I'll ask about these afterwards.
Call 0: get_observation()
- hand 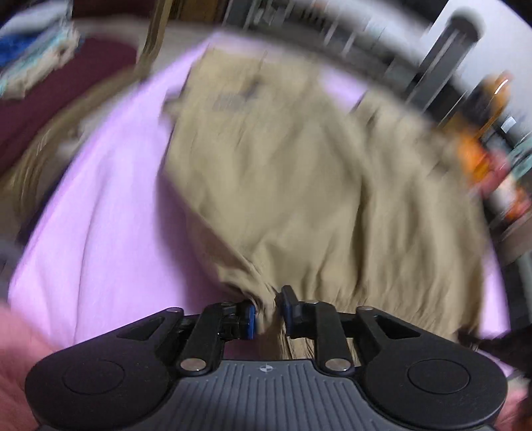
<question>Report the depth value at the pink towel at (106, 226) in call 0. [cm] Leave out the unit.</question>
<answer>17</answer>
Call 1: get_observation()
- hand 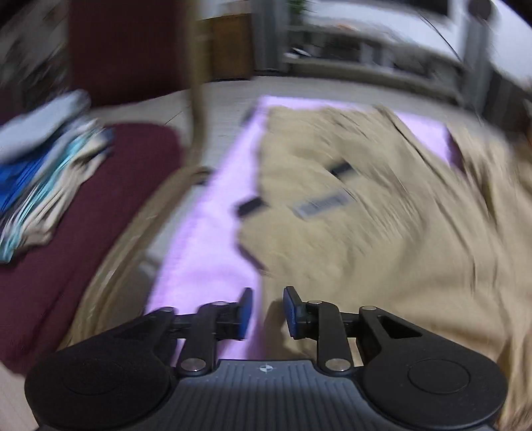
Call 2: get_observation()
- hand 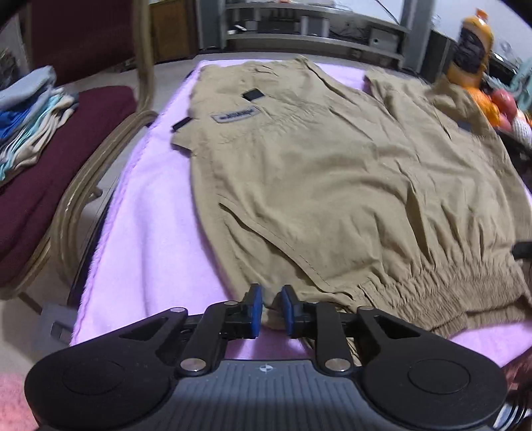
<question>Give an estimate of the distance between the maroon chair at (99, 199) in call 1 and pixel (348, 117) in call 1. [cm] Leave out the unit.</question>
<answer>38</answer>
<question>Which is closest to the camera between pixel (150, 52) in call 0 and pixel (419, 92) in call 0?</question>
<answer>pixel (150, 52) in call 0</answer>
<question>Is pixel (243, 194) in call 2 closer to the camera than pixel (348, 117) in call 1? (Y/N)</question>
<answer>Y.</answer>
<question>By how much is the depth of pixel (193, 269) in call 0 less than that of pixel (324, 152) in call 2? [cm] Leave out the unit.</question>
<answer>6</answer>
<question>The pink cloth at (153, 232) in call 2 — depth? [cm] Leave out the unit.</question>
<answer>19</answer>
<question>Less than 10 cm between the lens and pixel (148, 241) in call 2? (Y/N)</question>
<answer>N.</answer>
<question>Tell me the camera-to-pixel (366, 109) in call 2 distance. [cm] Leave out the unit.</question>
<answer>31</answer>
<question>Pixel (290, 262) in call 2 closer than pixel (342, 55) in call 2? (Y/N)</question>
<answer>Y.</answer>
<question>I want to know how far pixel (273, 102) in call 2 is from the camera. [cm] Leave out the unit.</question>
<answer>32</answer>
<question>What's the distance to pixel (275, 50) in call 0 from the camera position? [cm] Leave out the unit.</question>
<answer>156</answer>
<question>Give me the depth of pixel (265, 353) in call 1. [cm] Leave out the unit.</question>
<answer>16</answer>
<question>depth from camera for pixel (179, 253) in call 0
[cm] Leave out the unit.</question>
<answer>18</answer>
